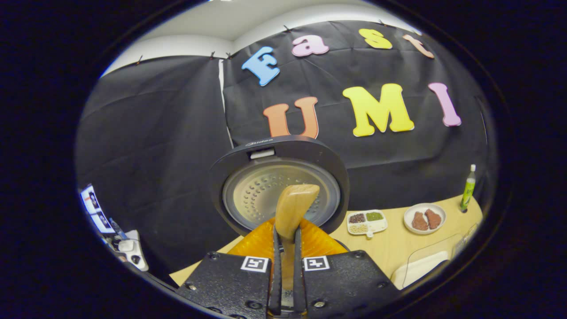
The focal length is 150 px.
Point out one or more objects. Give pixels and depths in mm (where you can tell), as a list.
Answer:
- lid (257, 195)
- green bottle (467, 188)
- white tray (421, 266)
- wooden spoon (294, 204): 101 mm

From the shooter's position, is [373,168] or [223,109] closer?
[373,168]

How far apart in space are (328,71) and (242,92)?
550mm

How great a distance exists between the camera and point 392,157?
0.559m

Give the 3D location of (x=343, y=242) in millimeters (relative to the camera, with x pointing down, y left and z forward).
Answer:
(322, -212, 400)

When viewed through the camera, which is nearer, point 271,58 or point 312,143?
point 312,143

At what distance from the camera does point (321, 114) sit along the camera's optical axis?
66.5cm

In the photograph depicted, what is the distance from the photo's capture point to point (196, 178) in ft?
2.278

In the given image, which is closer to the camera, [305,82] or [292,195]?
[292,195]

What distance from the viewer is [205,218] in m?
0.696

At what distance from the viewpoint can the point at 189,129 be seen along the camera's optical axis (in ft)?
2.201

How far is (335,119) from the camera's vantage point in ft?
2.121

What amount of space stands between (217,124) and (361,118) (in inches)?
32.36

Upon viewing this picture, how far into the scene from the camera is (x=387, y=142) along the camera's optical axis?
560 millimetres

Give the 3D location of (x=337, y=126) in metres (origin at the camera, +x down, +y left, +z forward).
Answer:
(-0.205, -0.265, 0.648)

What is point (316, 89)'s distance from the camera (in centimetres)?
64.6

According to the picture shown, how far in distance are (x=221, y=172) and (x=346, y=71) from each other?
31.43 inches

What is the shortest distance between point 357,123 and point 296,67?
0.493m
